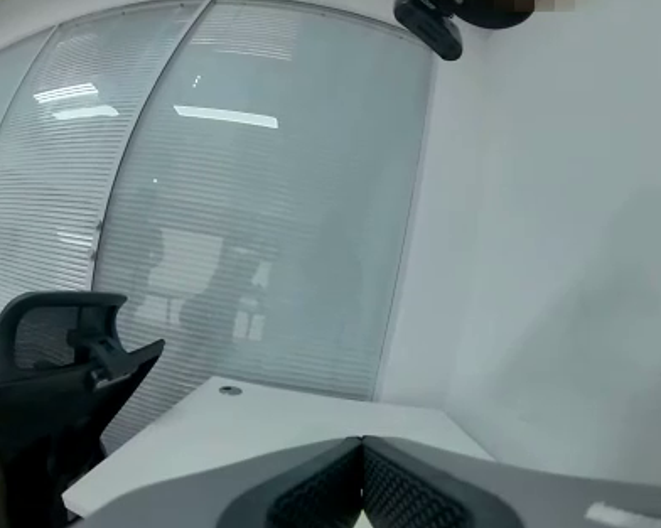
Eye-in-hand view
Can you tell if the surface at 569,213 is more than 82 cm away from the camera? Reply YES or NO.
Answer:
NO
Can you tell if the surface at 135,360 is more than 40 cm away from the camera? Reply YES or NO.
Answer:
YES
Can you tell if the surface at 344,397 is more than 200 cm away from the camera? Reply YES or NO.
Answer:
NO
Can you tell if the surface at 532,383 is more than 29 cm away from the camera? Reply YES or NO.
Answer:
YES
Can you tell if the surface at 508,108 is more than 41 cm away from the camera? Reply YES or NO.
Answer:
YES
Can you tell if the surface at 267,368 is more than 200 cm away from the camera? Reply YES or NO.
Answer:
NO
